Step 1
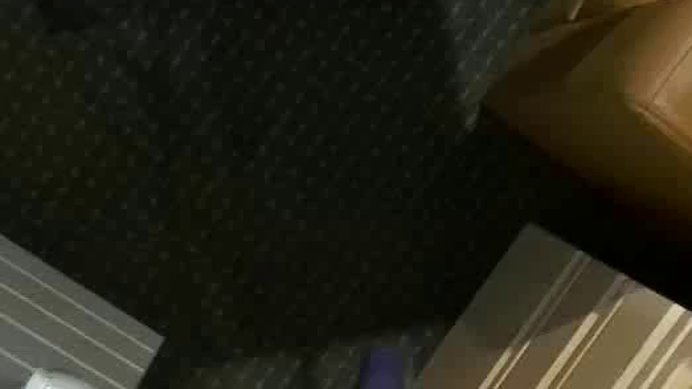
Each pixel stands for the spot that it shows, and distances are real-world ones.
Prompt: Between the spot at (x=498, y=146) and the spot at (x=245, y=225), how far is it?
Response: 0.36 metres

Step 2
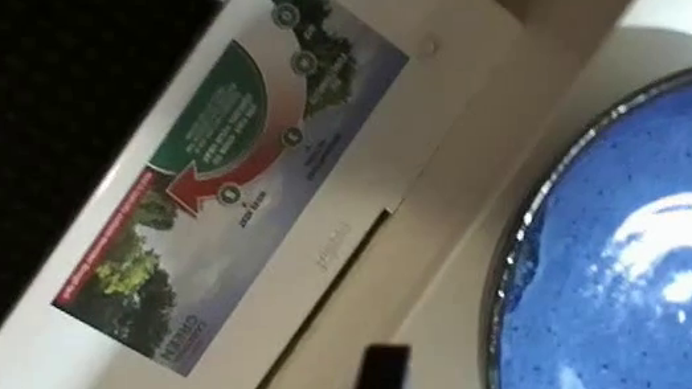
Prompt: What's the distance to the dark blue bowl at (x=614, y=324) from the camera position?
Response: 0.35 metres

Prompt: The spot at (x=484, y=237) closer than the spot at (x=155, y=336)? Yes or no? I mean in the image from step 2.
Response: yes

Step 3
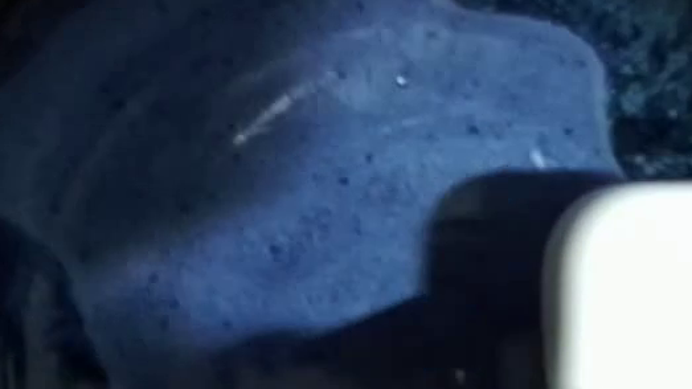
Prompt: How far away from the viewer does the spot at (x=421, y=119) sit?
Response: 0.18 metres

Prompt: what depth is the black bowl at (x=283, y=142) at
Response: 0.18 metres

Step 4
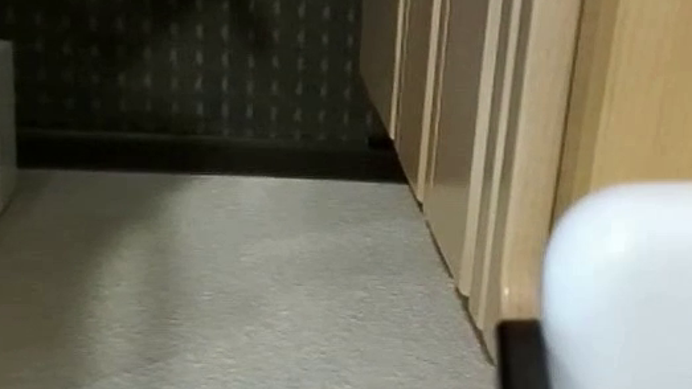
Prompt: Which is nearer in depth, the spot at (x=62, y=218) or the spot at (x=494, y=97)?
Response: the spot at (x=494, y=97)

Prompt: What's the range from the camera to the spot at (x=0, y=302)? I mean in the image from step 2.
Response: 1.14 metres

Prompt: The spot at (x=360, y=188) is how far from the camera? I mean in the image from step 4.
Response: 1.02 metres

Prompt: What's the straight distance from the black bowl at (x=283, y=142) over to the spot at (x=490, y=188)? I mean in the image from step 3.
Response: 0.04 metres

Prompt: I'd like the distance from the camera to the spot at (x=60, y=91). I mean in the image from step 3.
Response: 0.15 metres

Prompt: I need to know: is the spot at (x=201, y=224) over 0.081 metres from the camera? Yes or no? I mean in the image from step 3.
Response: yes

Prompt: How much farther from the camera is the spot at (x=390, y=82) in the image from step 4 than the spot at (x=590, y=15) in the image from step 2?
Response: 0.36 metres

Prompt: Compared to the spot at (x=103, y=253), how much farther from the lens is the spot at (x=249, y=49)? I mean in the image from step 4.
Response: 0.27 metres

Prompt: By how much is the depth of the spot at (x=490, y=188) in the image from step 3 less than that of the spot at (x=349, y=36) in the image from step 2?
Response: 0.32 metres

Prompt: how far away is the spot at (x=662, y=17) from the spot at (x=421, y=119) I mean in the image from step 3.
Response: 0.05 metres

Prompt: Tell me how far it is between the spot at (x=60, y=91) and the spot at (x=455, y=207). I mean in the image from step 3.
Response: 0.07 metres

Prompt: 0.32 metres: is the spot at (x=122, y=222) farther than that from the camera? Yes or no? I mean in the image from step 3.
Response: no

